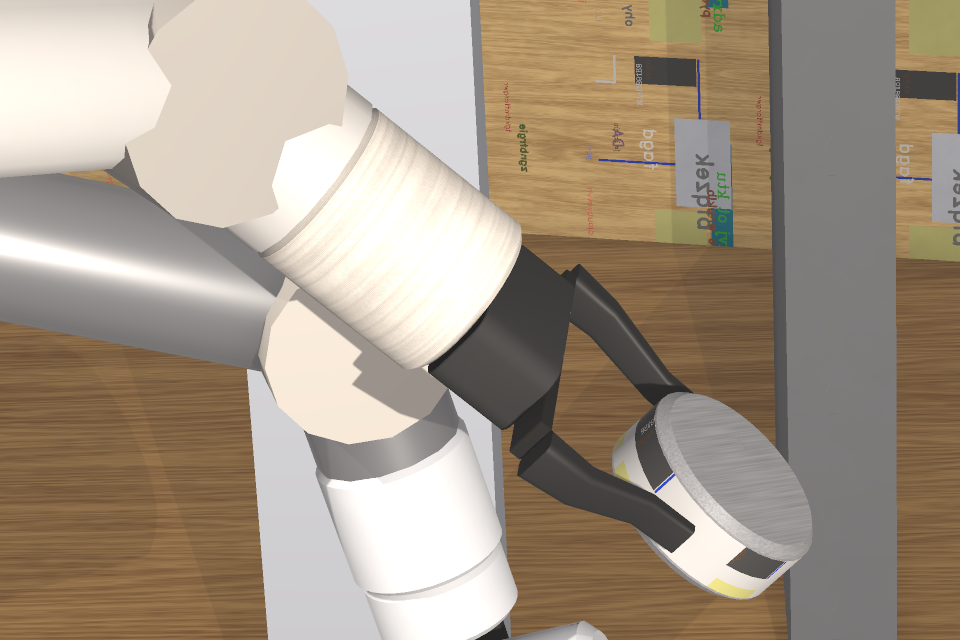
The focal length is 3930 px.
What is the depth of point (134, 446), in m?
4.07
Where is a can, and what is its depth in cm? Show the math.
Position in the image: (718, 493)
Edge pixels: (642, 417), (781, 574)
Apparent size = sqrt((781 - 642)^2 + (574 - 417)^2) = 210 px
Actual size ≈ 8.4 cm
Distance from the camera = focal length * actual size / apparent size = 3930 * 8.4 / 210 = 157.2 cm
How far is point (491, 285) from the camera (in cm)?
152.1
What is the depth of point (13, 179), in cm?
170.0
